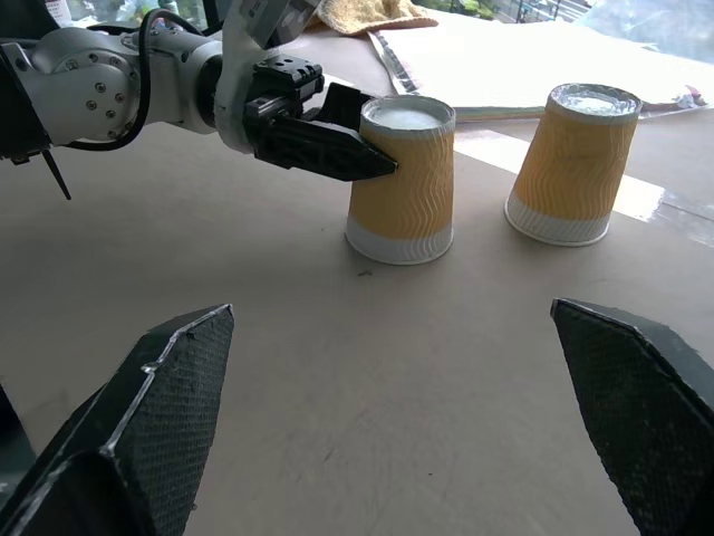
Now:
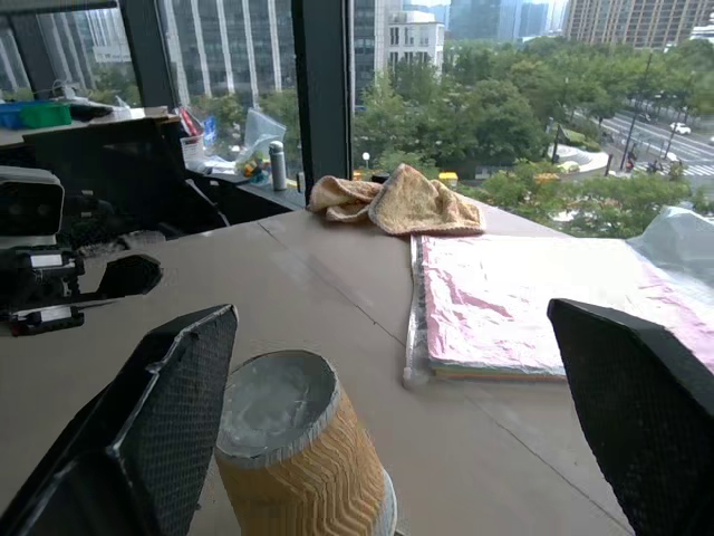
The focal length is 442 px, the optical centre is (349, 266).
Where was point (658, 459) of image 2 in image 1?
on the gripper
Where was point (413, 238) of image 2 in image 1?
[371, 33]
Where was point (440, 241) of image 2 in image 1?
[400, 32]
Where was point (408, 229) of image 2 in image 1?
[362, 28]
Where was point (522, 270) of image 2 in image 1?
[488, 44]
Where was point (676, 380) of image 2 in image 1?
on the gripper
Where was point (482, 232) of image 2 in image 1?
[437, 22]
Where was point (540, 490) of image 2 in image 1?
hidden
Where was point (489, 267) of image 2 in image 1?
[456, 43]
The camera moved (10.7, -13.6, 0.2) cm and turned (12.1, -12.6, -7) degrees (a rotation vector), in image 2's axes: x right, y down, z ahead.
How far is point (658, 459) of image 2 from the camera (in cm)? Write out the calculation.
In image 1: it moves with the camera, so can't triangulate
Depth by eye ~ 6.5 cm
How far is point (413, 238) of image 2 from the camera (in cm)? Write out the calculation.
In image 1: (371, 33)
Lens distortion: small
Corrected for the turn = (371, 33) rotated by (-12.1, 12.6, 7) degrees = (487, 145)
Disparity in y = 145 - 238 = -93 px
Pixels from centre = 145 - 266 = -121 px
Depth = (focal length * move down - pixels from centre * move ahead) / disparity = (442 * (-13.6) - (-121) * 0.2) / (-93) = (-6011.2 - (-24.2)) / (-93) = -5987 / (-93) = 64.4 cm
